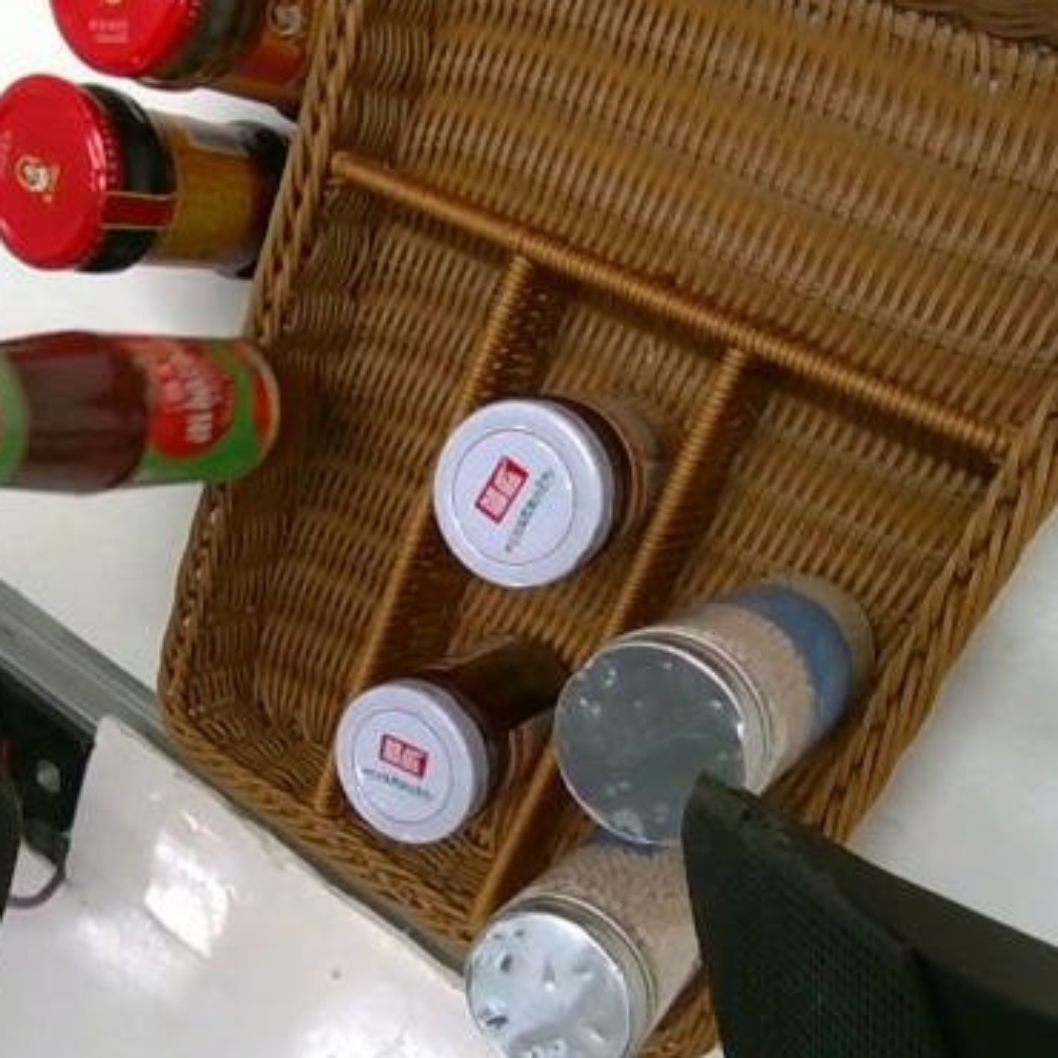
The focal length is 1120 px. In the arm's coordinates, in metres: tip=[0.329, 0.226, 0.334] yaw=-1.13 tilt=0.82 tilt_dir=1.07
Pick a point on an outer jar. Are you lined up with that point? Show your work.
Outer jar: pixel (544, 478)
Going straight down, the gripper lands at: (838, 528)
Error right in the image: about -0.073 m
Error up in the image: about 0.021 m
Image right, in the arm's axes = (cos(yaw), sin(yaw)) = (cos(-1.13), sin(-1.13)) = (0.427, -0.904)
Image up, in the arm's axes = (-sin(yaw), cos(yaw)) = (0.904, 0.427)
Move = error right * image right + error up * image up = -0.073 * (0.427, -0.904) + 0.021 * (0.904, 0.427) = (-0.012, 0.075) m
Target = tip + move = (0.329, 0.226) + (-0.012, 0.075) = (0.317, 0.301) m
Distance to move = sqrt((-0.012)^2 + 0.075^2) = 0.076 m
Lined up (within 0.02 m)? 0.076 >= 0.02, so no
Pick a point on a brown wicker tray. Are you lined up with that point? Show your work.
Brown wicker tray: pixel (867, 218)
Going straight down, the gripper lands at: (838, 528)
Error right in the image: about -0.001 m
Error up in the image: about 0.106 m
Image right, in the arm's axes = (cos(yaw), sin(yaw)) = (cos(-1.13), sin(-1.13)) = (0.427, -0.904)
Image up, in the arm's axes = (-sin(yaw), cos(yaw)) = (0.904, 0.427)
Move = error right * image right + error up * image up = -0.001 * (0.427, -0.904) + 0.106 * (0.904, 0.427) = (0.095, 0.046) m
Target = tip + move = (0.329, 0.226) + (0.095, 0.046) = (0.424, 0.272) m
Distance to move = sqrt(0.095^2 + 0.046^2) = 0.106 m
Lined up (within 0.02 m)? 0.106 >= 0.02, so no
